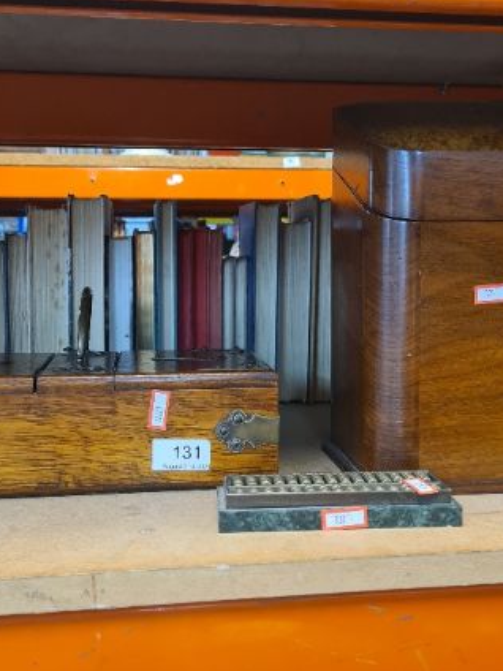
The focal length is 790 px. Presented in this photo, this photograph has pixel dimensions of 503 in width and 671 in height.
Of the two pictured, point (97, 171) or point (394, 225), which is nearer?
point (394, 225)

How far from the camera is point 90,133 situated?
3.62 ft

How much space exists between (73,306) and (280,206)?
0.28 meters

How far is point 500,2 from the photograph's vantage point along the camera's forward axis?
0.50 m

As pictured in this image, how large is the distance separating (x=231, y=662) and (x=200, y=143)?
2.61 feet

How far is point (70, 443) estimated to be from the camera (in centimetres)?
59

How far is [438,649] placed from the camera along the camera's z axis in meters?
0.50

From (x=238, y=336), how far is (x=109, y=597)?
1.52 ft

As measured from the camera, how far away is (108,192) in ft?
6.86

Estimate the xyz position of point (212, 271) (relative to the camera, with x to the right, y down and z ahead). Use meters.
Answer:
(-0.04, -0.07, 0.86)

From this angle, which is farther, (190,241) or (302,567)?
(190,241)

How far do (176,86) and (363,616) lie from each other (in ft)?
2.72

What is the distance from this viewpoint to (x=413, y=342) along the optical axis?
582mm

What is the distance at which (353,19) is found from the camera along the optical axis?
0.58 m

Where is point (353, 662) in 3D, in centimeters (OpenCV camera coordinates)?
(6, 20, 49)

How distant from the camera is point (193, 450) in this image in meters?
0.60

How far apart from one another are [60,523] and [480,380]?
0.32m

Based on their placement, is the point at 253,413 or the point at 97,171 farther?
the point at 97,171

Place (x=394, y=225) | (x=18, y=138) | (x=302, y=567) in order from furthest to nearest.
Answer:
(x=18, y=138) → (x=394, y=225) → (x=302, y=567)

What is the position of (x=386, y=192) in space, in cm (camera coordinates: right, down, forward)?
(10, -10, 58)

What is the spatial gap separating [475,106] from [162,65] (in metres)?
0.54

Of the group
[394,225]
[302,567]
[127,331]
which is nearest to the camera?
[302,567]

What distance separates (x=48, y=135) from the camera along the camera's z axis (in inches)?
43.0
